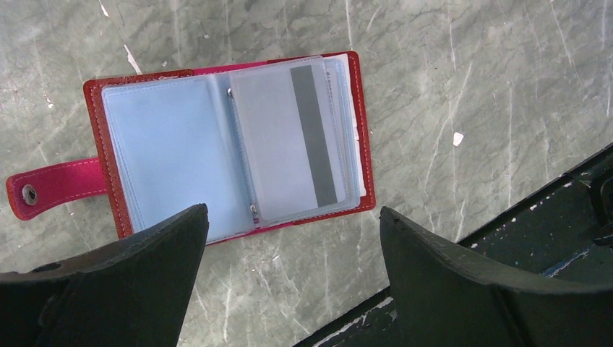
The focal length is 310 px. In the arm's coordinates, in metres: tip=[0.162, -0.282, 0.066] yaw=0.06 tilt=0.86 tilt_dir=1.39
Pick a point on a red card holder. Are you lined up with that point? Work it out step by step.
Red card holder: pixel (41, 188)
Spot straight below the gripper: (277, 199)
Offset right in the image ≈ -0.117 m
Offset up in the image ≈ 0.011 m
Image right, in the arm's axes = (cos(yaw), sin(yaw)) = (cos(0.06), sin(0.06)) = (0.998, 0.060)
Image up, in the arm's axes = (-sin(yaw), cos(yaw)) = (-0.060, 0.998)
Move = offset right · image right + offset up · image up = -0.117 · (0.998, 0.060) + 0.011 · (-0.060, 0.998) = (-0.117, 0.004) m
Target = tip + move = (0.162, -0.282) + (-0.117, 0.004) = (0.045, -0.278) m
Distance to move = √((-0.117)² + 0.004²) = 0.117 m
Lined up (within 0.02 m)? 0.117 ≥ 0.02, so no
